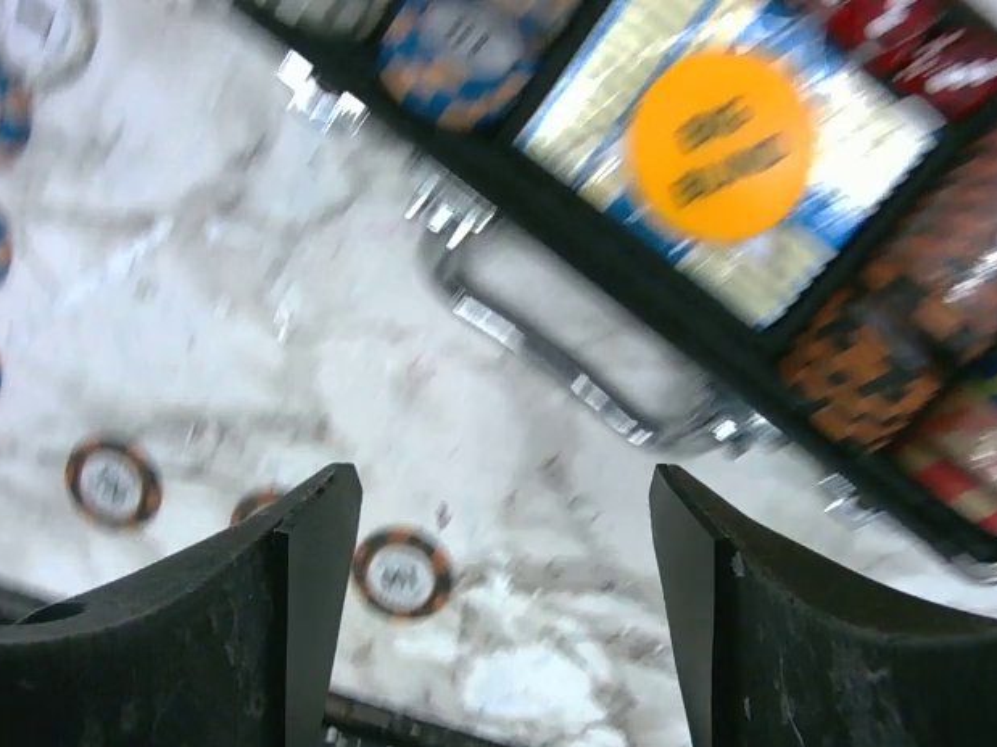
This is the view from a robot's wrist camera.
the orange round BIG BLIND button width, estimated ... 4.8 cm
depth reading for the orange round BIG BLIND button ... 18.3 cm
